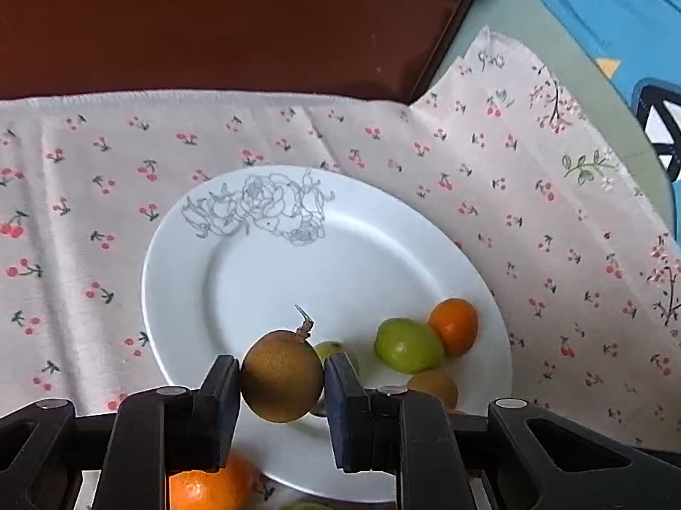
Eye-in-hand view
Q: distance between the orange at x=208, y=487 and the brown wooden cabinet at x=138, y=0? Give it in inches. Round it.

about 10 in

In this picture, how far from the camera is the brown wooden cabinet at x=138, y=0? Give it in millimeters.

about 295 mm

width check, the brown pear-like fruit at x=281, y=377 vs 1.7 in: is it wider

no

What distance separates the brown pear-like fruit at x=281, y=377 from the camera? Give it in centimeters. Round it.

about 14 cm

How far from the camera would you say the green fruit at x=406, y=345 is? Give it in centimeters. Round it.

about 26 cm

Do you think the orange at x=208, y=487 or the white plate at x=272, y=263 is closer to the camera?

the orange

